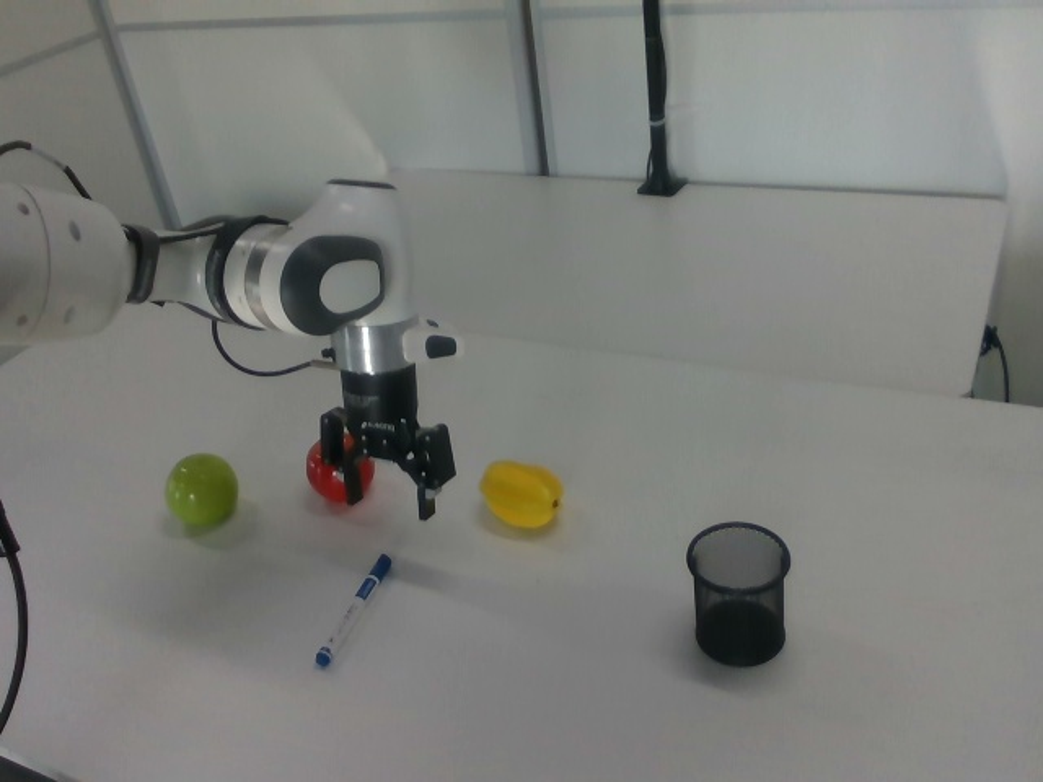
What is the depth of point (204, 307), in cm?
90.4
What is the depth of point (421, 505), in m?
1.013
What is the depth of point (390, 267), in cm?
92.2
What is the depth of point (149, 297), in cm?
85.0
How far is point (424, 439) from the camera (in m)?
0.980
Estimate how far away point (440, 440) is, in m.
0.988
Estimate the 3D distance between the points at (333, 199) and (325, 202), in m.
0.008
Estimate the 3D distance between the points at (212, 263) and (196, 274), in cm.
1.9
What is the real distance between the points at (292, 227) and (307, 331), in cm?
9.3
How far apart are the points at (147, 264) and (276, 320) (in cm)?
11.5
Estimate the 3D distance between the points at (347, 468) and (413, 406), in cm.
10.9
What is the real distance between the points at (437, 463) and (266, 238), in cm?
27.6
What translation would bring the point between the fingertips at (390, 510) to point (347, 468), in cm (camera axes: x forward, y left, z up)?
-0.9, 4.3, 4.6
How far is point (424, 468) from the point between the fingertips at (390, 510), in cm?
6.9
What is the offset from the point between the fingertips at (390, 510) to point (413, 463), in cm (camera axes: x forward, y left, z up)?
-4.7, -2.9, 5.4
